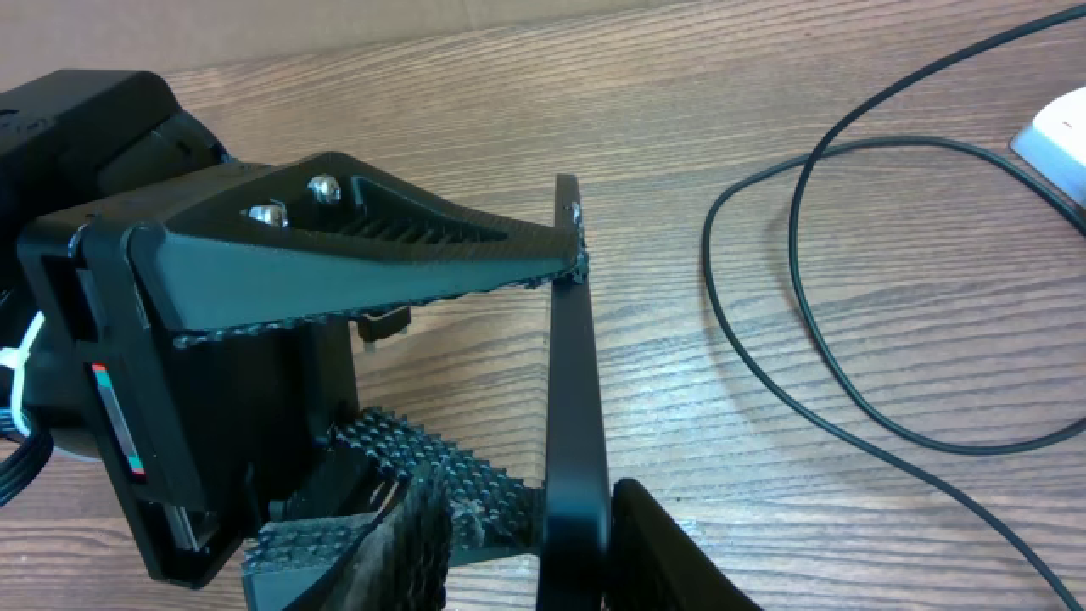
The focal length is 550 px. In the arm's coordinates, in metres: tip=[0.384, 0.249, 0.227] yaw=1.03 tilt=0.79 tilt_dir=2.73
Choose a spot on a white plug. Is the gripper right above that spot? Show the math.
White plug: at (1049, 143)
Going straight down, the gripper lands at: (593, 509)
Gap right in the image ≈ 0.277 m
Gap up in the image ≈ 0.205 m
Image right, in the arm's axes = (cos(yaw), sin(yaw)) = (cos(1.03), sin(1.03)) = (0.515, 0.857)
Image up, in the arm's axes = (-sin(yaw), cos(yaw)) = (-0.857, 0.515)
Move = gap right · image right + gap up · image up = 0.277 · (0.515, 0.857) + 0.205 · (-0.857, 0.515) = (-0.033, 0.343) m
Target = tip + move = (0.384, 0.249) + (-0.033, 0.343) = (0.351, 0.592) m
Length of the move = √((-0.033)² + 0.343²) = 0.345 m
Lined up (within 0.02 m)? 0.345 ≥ 0.02, so no
